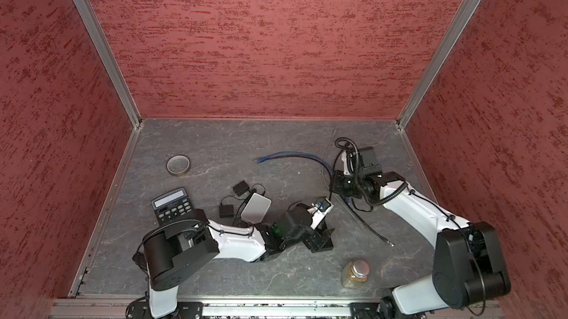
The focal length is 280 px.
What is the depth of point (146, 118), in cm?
125.5
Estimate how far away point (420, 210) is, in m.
0.535
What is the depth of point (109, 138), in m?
1.062
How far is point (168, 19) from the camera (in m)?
0.921
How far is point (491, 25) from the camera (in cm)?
81.5
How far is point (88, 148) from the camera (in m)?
0.920
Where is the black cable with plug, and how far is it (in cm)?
(388, 241), 88.4 cm
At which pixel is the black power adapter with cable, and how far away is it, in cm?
(226, 211), 95.7 cm
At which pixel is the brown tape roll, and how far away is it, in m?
(178, 165), 1.084 m
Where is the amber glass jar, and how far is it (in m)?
(355, 273), 0.734 m
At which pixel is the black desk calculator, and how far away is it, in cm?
(175, 205), 94.4 cm
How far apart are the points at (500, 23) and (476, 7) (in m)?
0.123
